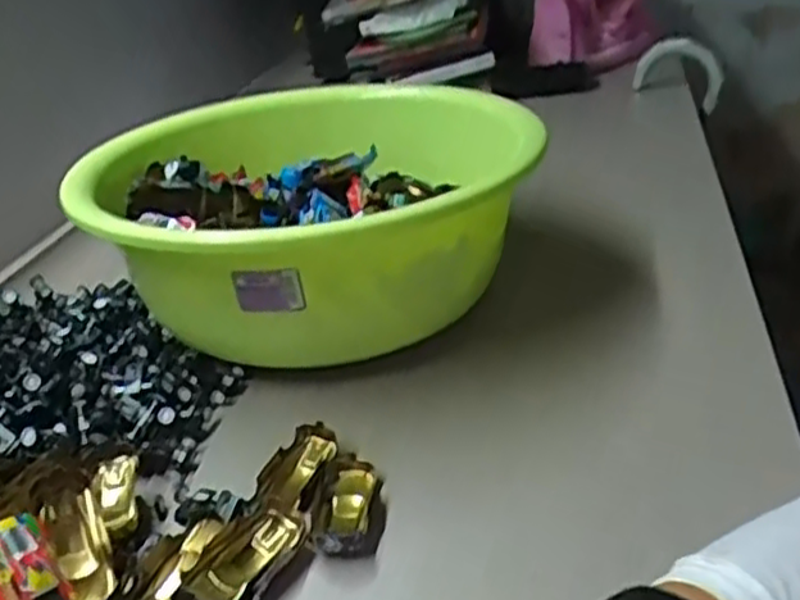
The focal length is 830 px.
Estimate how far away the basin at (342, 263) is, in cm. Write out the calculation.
Endpoints: (59, 205), (510, 205)
Physical span ≈ 33.4 cm
Span in pixels = 510 − 59 = 451 px
Distance from the camera = focal length × physical span / span in pixels = 830 × 33.4 / 451 = 61.5 cm
